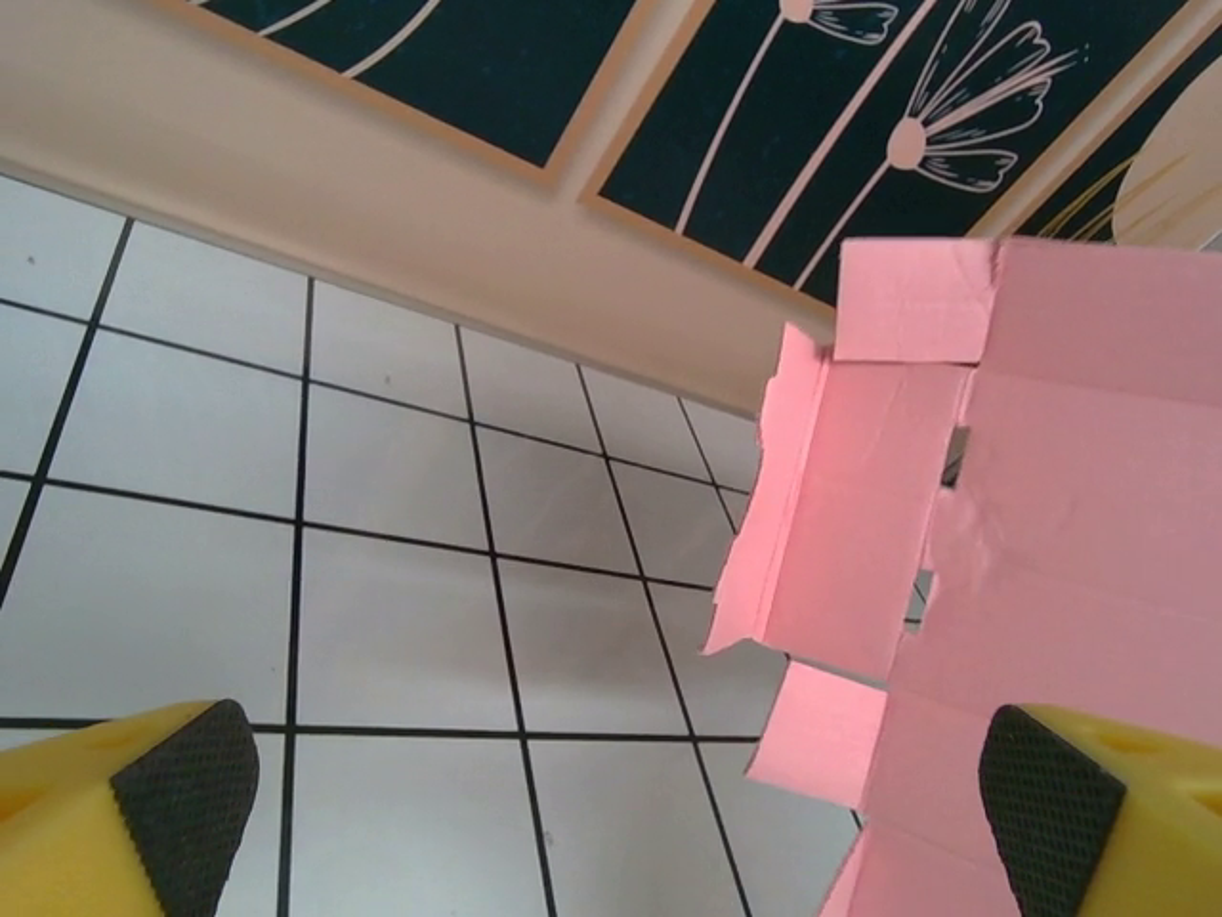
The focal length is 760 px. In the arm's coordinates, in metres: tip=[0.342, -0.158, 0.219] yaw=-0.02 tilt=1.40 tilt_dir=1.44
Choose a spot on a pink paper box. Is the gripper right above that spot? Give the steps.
Pink paper box: pixel (1066, 549)
Going straight down, the gripper lands: below the image
Error right in the image ≈ 0.136 m
Error up in the image ≈ 0.094 m
Image right, in the arm's axes = (cos(yaw), sin(yaw)) = (cos(-0.02), sin(-0.02)) = (1.000, -0.020)
Image up, in the arm's axes = (-sin(yaw), cos(yaw)) = (0.020, 1.000)
Move = error right · image right + error up · image up = 0.136 · (1.000, -0.020) + 0.094 · (0.020, 1.000) = (0.138, 0.091) m
Target = tip + move = (0.342, -0.158) + (0.138, 0.091) = (0.480, -0.067) m
Length of the move = √(0.138² + 0.091²) = 0.165 m
Lined up (within 0.02 m)? 0.165 ≥ 0.02, so no
